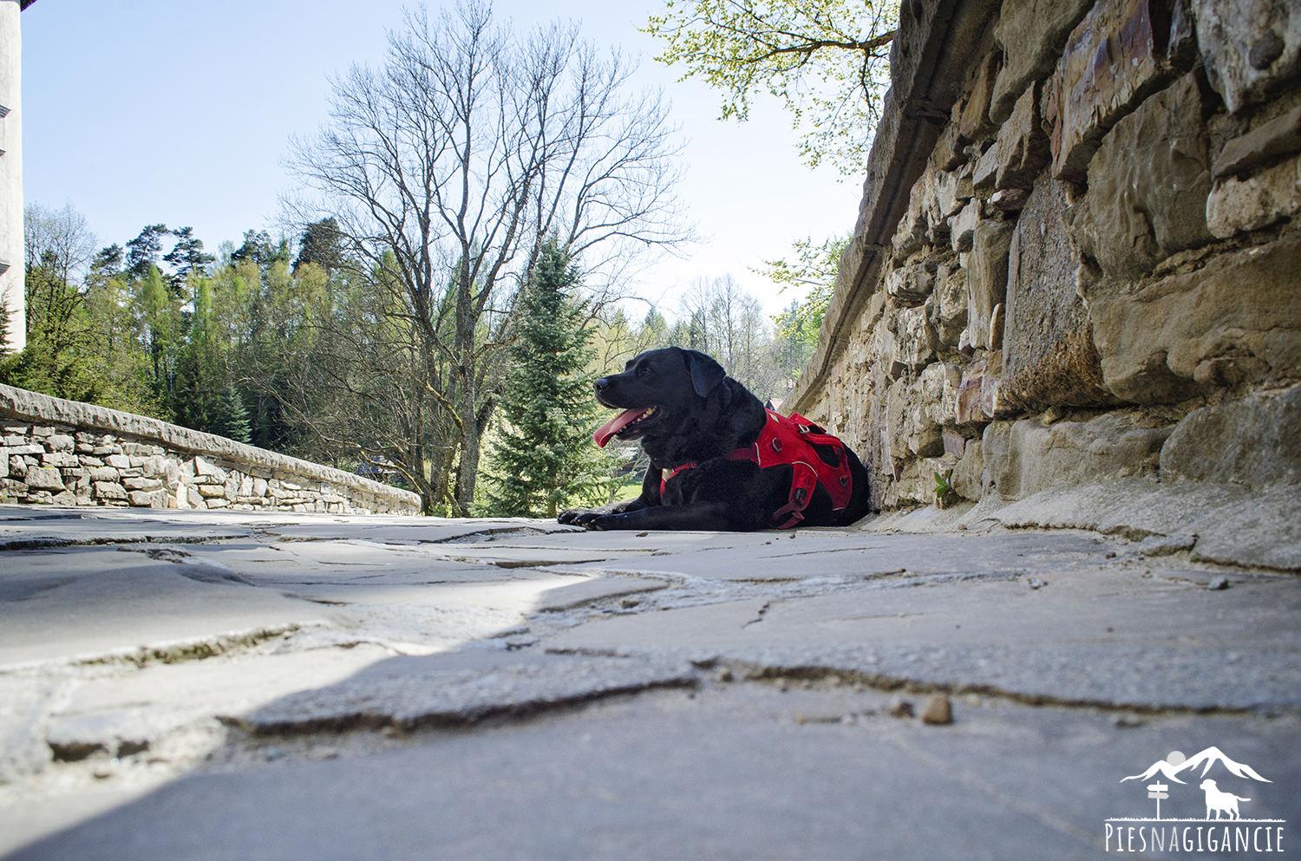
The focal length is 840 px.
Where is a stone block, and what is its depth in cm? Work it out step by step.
Position in the image: (1048, 312)
Endpoints: (1040, 182), (1055, 403)
Size in the image = √((1055 - 1040)² + (403 - 182)²) = 222 px
Physical size ≈ 35.5 cm
Distance from the camera = focal length · physical size / size in the image = 840 · 35.5 / 222 = 134.3 cm
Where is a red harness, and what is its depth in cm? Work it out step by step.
Position in the image: (799, 458)
Endpoints: (671, 470), (853, 478)
Size in the image = √((853 - 671)² + (478 - 470)²) = 182 px
Physical size ≈ 49.3 cm
Distance from the camera = focal length · physical size / size in the image = 840 · 49.3 / 182 = 227.5 cm
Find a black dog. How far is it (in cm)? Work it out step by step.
Position in the image: (720, 454)
Endpoints: (598, 400), (868, 504)
Size in the image = √((868 - 598)² + (504 - 400)²) = 289 px
Physical size ≈ 79.5 cm
Distance from the camera = focal length · physical size / size in the image = 840 · 79.5 / 289 = 231.1 cm
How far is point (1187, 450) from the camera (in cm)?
108.8
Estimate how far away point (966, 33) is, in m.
1.584
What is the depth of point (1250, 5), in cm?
94.5
